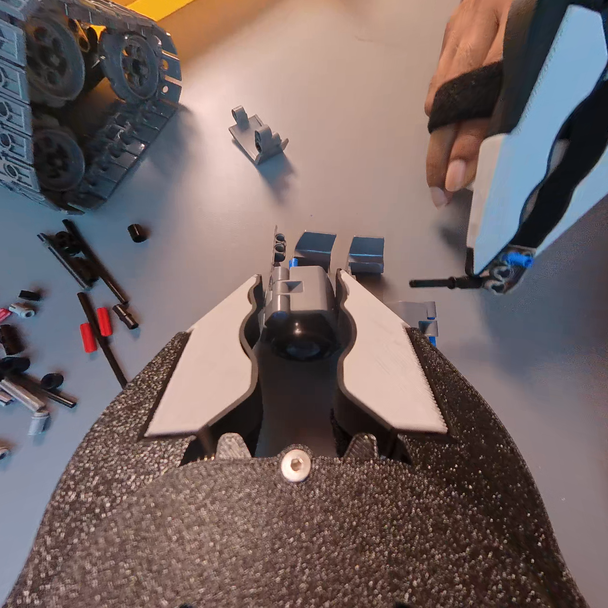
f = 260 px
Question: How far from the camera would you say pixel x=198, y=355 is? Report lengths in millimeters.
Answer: 83 mm, roughly.

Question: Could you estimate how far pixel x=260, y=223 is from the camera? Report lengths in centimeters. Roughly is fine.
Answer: 17 cm.

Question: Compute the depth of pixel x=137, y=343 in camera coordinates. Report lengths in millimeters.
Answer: About 141 mm.

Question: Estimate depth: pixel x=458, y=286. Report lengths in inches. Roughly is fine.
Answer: Looks like 6 in.

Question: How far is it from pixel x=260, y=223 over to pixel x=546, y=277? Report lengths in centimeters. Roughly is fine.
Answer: About 21 cm, straight-line.

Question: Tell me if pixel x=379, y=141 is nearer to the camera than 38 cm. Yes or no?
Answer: yes

